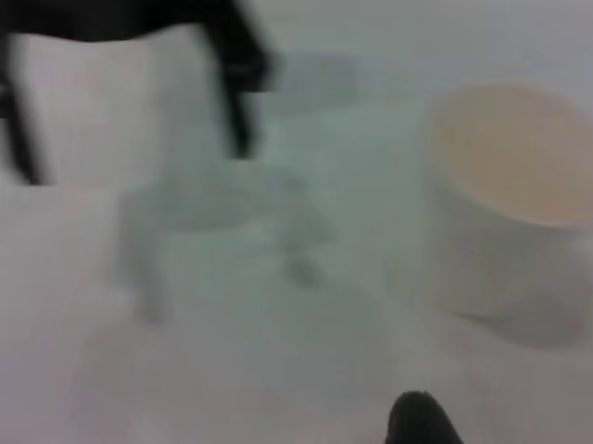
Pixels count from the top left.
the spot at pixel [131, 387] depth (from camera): 23.6 centimeters
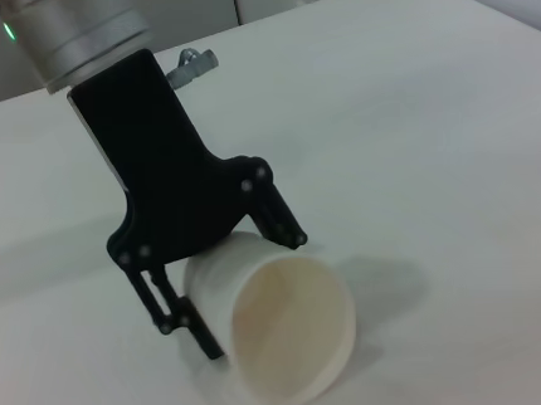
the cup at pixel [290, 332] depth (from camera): 38.7 centimeters
